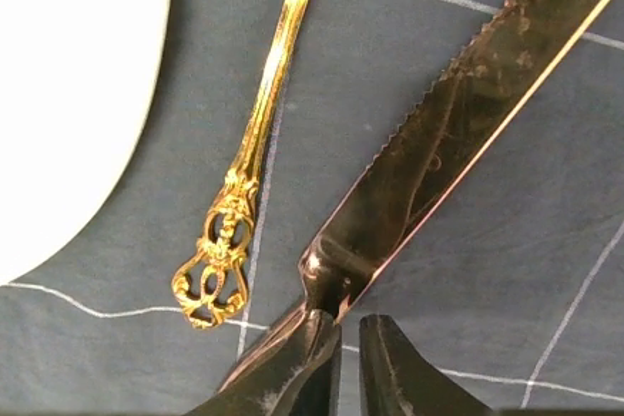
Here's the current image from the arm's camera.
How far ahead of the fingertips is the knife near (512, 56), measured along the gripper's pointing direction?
2.1 centimetres
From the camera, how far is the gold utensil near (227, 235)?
14.3 centimetres
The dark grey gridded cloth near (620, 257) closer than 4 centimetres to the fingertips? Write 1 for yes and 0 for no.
0
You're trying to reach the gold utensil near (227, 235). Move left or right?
Left
